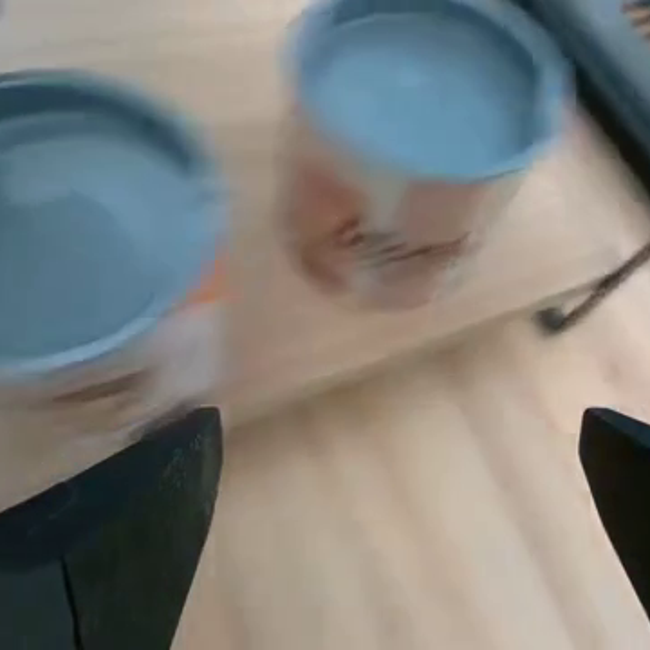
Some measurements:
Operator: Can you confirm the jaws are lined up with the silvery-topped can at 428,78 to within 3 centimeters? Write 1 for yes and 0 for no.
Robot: 0
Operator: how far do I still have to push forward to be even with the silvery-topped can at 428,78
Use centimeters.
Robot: 6.4 centimeters
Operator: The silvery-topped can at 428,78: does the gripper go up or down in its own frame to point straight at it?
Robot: up
